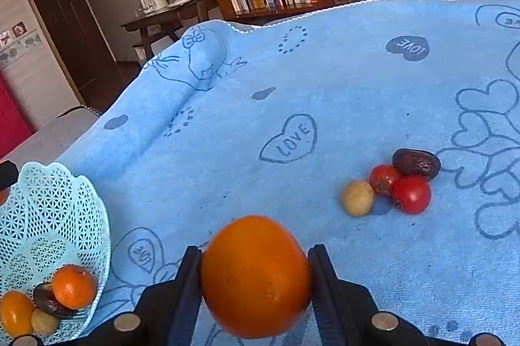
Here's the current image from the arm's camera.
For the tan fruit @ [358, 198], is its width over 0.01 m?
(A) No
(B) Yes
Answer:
B
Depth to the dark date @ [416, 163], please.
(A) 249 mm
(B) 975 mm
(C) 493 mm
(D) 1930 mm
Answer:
A
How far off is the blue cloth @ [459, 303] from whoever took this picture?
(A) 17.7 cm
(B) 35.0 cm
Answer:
A
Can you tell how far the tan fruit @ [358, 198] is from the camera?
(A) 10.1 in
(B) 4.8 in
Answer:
A
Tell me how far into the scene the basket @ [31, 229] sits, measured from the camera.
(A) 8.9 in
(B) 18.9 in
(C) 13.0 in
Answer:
C
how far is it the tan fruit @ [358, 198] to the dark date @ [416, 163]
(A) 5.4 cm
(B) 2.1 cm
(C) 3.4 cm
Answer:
A
